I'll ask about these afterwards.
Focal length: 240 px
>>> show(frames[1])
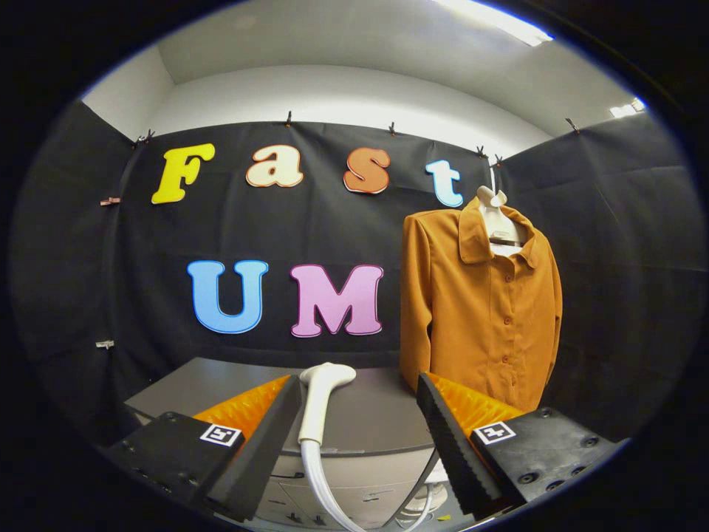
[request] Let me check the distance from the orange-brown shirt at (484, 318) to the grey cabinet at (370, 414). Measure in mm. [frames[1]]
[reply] Close to 300mm.
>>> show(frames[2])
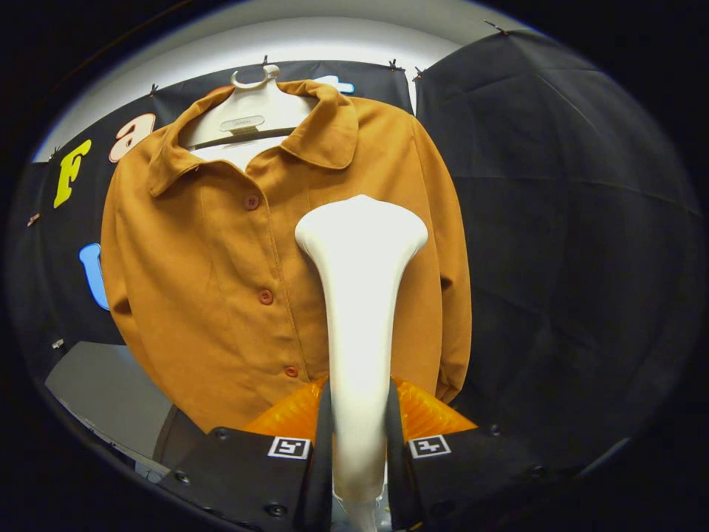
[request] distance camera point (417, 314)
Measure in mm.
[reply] Around 241mm.
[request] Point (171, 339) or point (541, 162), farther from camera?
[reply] Point (541, 162) is further away.
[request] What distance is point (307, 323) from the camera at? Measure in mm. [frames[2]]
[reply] Close to 214mm.
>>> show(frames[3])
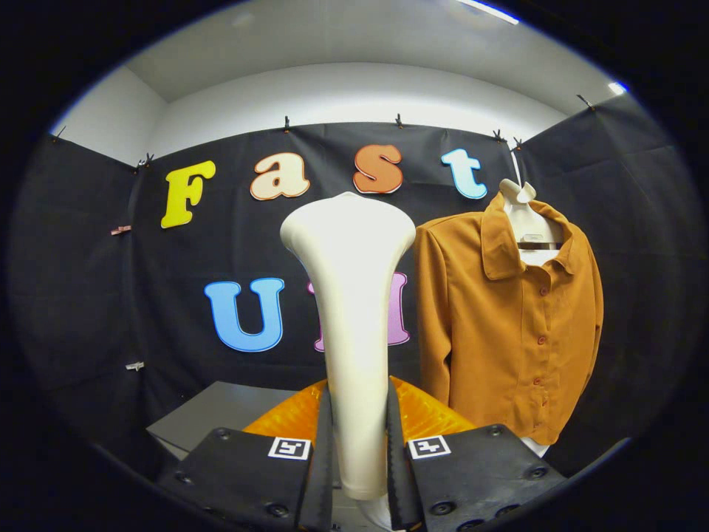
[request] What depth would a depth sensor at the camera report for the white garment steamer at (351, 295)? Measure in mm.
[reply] That's 116mm.
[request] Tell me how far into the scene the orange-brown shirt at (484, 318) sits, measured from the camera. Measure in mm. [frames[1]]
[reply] Approximately 406mm.
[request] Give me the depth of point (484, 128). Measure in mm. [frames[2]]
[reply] Looks like 570mm.
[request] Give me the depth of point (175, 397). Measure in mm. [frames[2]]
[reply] Roughly 173mm.
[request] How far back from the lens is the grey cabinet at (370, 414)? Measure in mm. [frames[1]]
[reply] That's 369mm.
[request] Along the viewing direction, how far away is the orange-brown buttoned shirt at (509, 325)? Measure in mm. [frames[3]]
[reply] 282mm, roughly.
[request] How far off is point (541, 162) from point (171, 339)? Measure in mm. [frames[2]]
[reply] Around 799mm.
